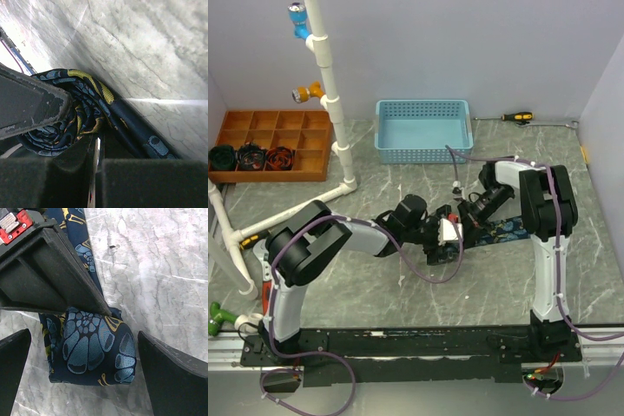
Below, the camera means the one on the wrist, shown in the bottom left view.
the depth at the small roll at [94, 346]?
Answer: 0.123 m
the small roll at [94, 346], width
Answer: 0.051 m
